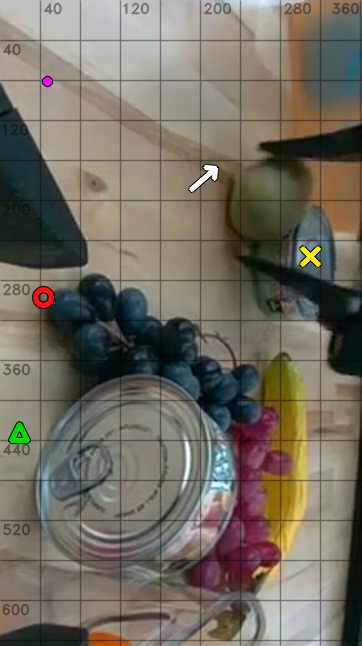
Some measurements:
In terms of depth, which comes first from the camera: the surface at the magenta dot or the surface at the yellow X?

In this photo, of the surface at the magenta dot and the surface at the yellow X, the one closer to the camera is the surface at the magenta dot.

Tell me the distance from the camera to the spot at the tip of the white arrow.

The picture puts the spot at the tip of the white arrow at a depth of 0.401 metres.

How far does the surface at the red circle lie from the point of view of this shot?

The distance from the camera to the surface at the red circle is 0.274 metres.

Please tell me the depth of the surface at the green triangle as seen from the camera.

From the viewpoint of this photo, the surface at the green triangle is 0.261 metres away.

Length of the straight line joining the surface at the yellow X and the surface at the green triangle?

In the real scene, the surface at the yellow X and the surface at the green triangle are separated by 0.268 metres, point to point.

